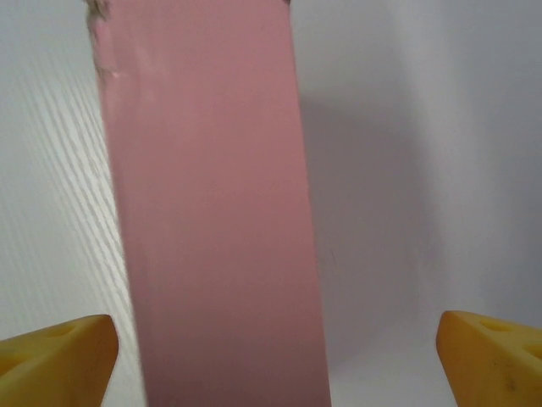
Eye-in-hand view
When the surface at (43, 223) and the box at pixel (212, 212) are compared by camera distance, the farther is the surface at (43, 223).
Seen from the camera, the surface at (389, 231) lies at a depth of 16.7 centimetres.
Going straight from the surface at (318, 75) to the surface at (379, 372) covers 15.5 centimetres.
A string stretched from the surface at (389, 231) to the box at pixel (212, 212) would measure 12.5 centimetres.
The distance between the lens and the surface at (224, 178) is 6.4 centimetres.
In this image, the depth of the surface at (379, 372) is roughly 17.1 centimetres.
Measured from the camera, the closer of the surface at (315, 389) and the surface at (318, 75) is the surface at (315, 389).
